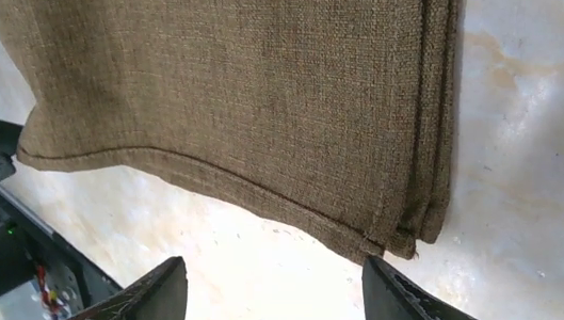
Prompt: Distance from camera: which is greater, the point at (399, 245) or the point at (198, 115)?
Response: the point at (198, 115)

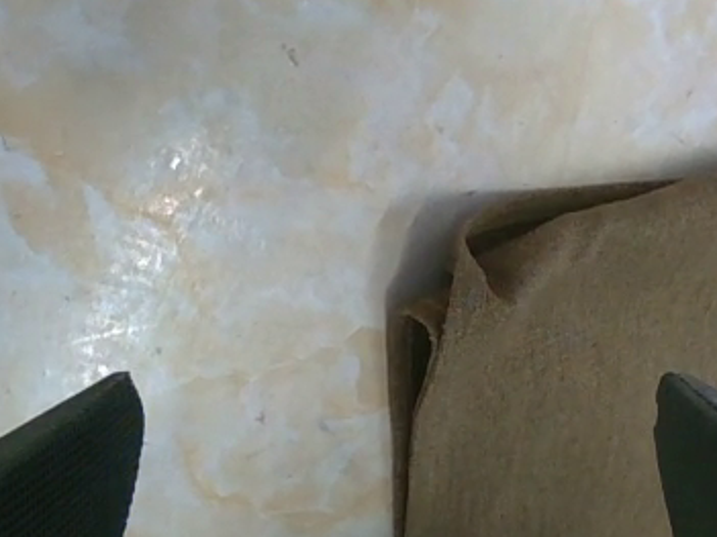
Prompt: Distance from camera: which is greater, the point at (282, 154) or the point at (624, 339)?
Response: the point at (624, 339)

